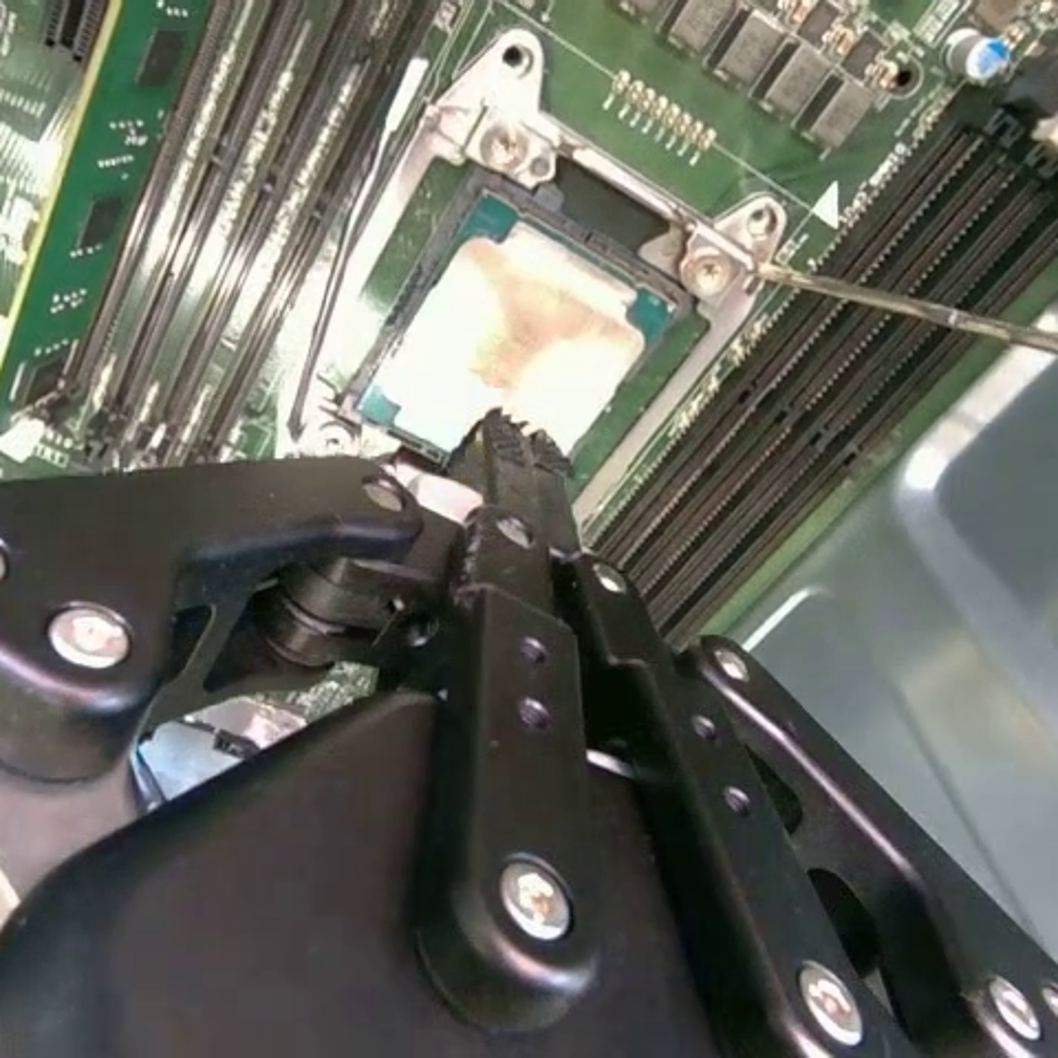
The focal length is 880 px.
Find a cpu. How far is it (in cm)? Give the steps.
Location: (514, 331)
Edges: (451, 446), (580, 257)
Size in the image = sqrt((580 - 451)^2 + (446 - 257)^2) = 229 px
True size ≈ 4.7 cm
Distance = focal length * true size / size in the image = 880 * 4.7 / 229 = 18.1 cm
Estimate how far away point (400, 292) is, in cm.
17.5
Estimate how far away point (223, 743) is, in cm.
25.0
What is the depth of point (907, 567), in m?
0.186
